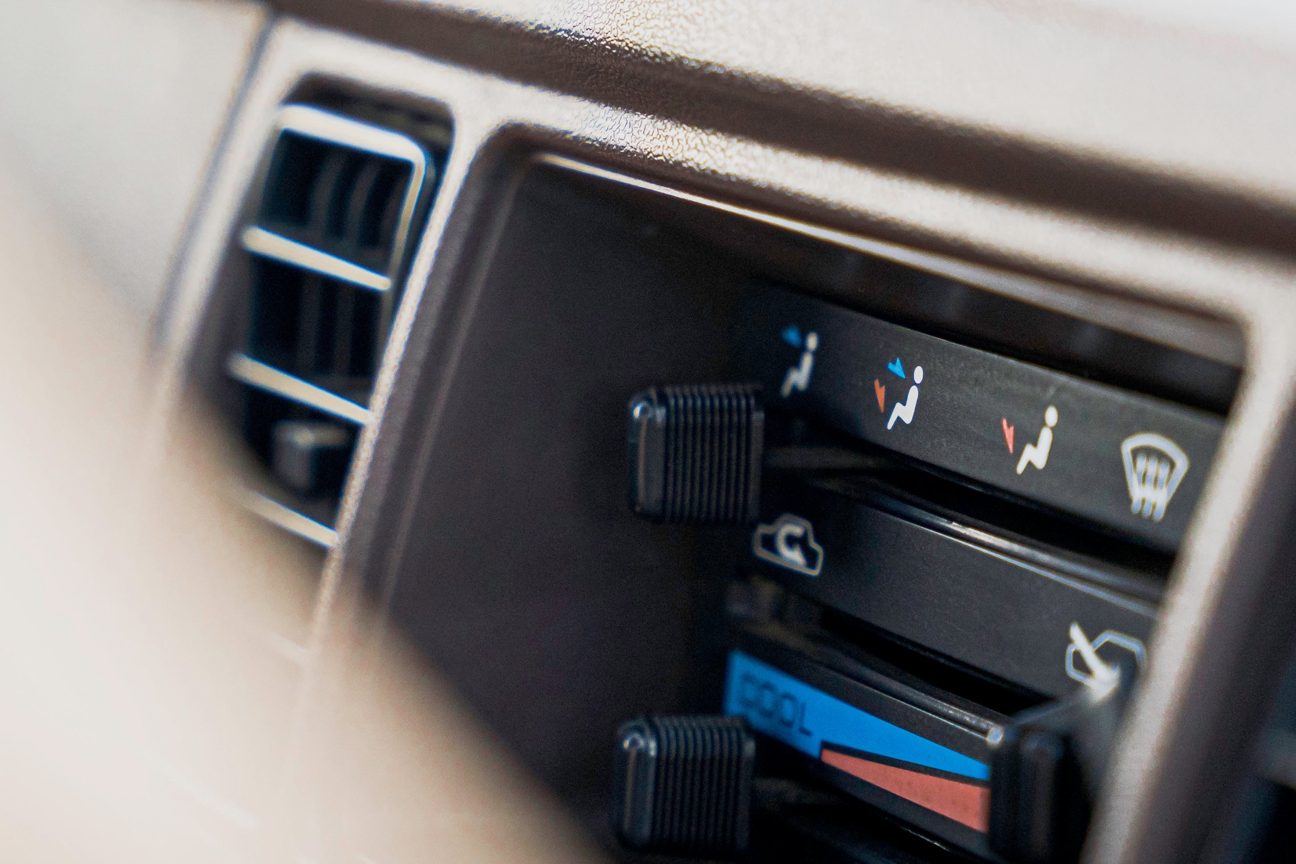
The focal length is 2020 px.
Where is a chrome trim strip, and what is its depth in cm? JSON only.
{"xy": [371, 145], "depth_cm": 31.9}
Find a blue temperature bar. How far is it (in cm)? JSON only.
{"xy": [828, 720], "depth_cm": 29.0}
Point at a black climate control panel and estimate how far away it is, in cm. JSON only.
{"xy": [984, 413], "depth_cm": 26.5}
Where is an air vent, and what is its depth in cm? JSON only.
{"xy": [321, 300], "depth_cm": 33.7}
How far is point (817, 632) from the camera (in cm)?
29.7
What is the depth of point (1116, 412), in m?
0.251
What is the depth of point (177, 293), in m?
0.344
